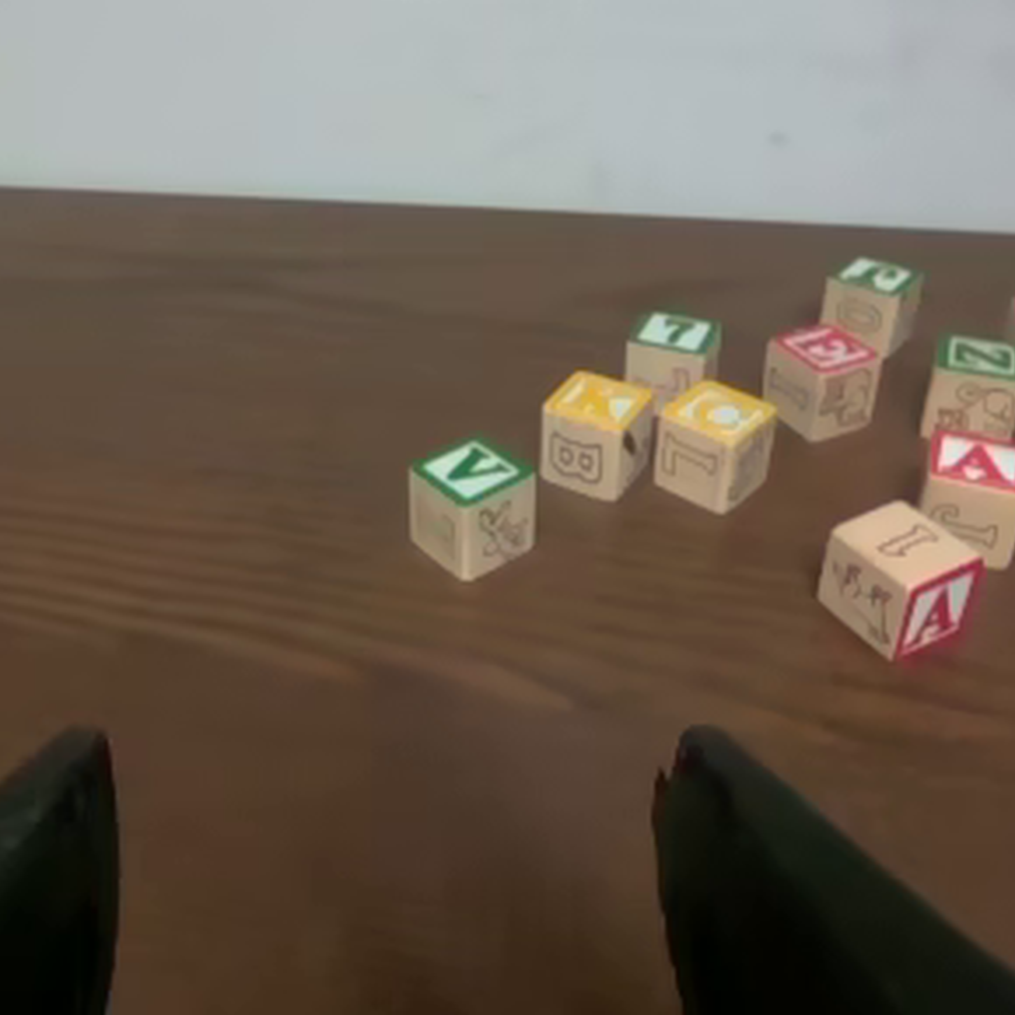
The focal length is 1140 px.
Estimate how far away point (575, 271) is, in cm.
55.4
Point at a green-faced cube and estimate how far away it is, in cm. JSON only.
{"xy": [467, 481], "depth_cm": 35.9}
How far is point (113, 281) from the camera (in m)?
0.568
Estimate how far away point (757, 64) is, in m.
0.558
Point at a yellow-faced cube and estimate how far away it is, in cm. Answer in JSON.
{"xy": [715, 421], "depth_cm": 38.2}
